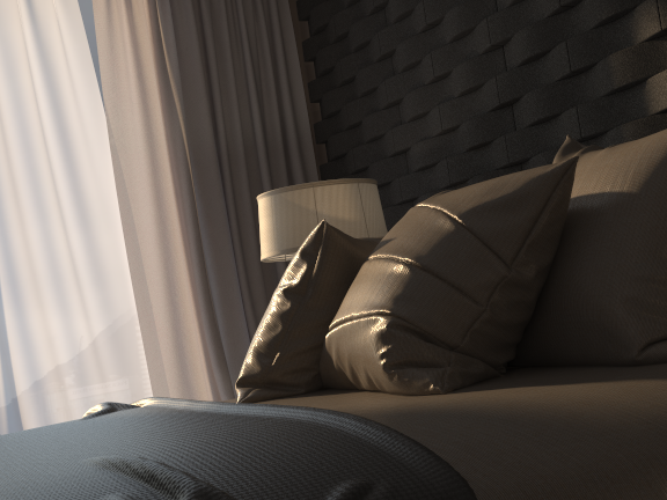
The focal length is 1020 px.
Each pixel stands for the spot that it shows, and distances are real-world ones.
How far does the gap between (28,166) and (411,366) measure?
2.85m

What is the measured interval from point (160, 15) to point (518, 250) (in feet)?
10.3

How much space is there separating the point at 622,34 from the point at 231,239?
226 centimetres

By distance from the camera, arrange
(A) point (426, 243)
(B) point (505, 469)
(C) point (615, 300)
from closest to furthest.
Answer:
1. (B) point (505, 469)
2. (C) point (615, 300)
3. (A) point (426, 243)

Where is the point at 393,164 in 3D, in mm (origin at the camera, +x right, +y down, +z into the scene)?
(246, -349, 4166)

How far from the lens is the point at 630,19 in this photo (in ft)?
9.07

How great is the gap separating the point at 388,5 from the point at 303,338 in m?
2.16

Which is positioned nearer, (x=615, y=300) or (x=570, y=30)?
(x=615, y=300)

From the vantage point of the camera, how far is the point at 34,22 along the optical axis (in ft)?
14.3

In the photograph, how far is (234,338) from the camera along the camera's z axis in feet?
14.9

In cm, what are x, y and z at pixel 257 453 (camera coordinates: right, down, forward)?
(-10, 26, 129)

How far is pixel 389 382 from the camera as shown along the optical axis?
6.09ft

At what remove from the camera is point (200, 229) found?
15.0ft

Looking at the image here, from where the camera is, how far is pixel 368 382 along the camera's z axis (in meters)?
2.01

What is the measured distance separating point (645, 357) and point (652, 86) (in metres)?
1.19

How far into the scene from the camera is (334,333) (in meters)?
2.13

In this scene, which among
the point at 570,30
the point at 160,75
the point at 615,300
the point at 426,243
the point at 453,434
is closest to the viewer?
the point at 453,434

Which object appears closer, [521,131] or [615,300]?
[615,300]

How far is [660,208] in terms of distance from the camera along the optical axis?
5.95 feet

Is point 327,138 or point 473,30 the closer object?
point 473,30

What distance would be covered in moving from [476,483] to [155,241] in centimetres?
344

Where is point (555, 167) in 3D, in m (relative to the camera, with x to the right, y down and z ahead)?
(0.41, -0.15, 1.88)

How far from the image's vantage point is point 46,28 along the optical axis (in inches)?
171
